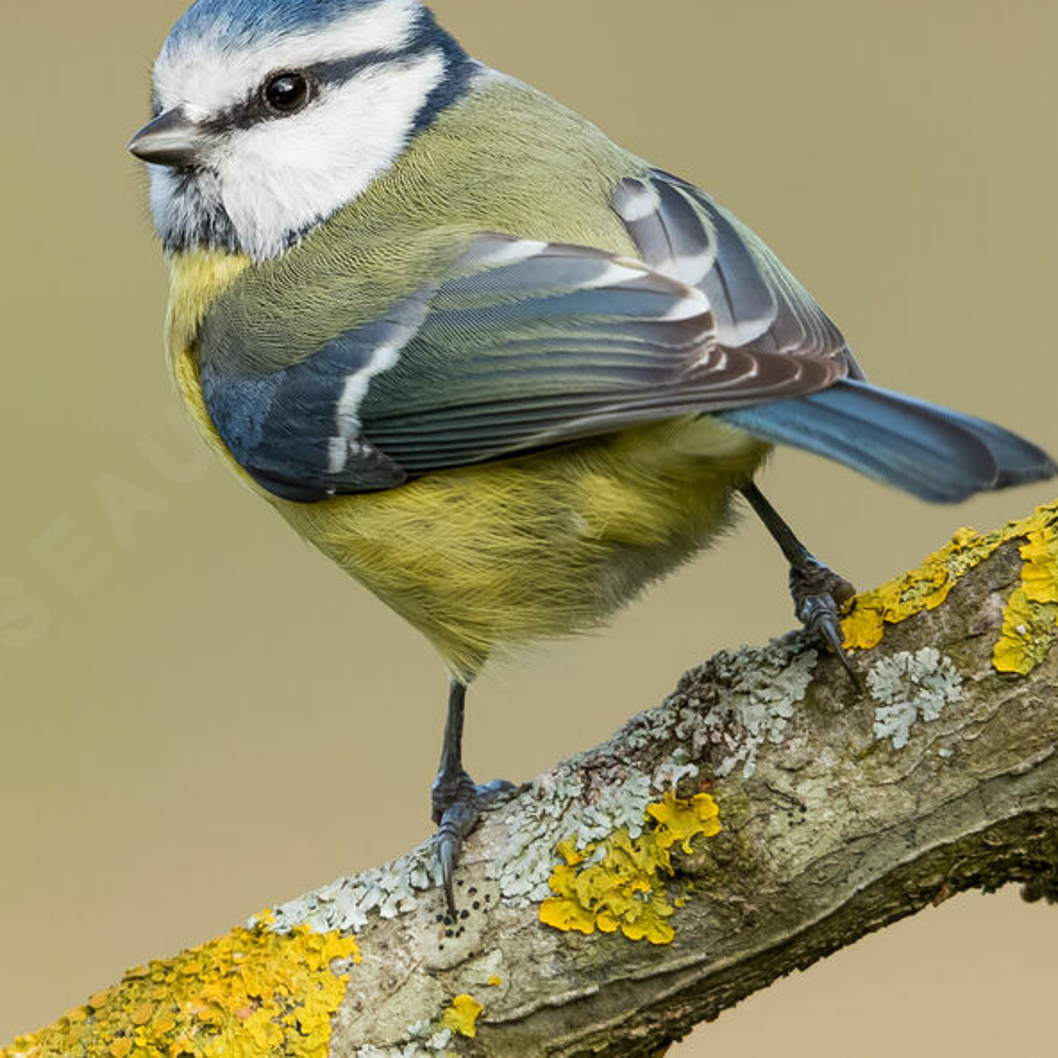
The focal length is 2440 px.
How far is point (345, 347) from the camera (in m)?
0.225
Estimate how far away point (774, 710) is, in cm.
19.5
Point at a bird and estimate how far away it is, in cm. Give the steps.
Position in the image: (487, 335)
Opposite edges: (158, 84), (846, 604)
Size in pixels = √((846 − 158)² + (604 − 84)²) = 862 px
Actual size ≈ 7.8 cm
Depth = focal length × actual size ÷ size in pixels = 2440 × 7.8 ÷ 862 = 22.1 cm
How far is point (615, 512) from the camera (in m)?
0.205
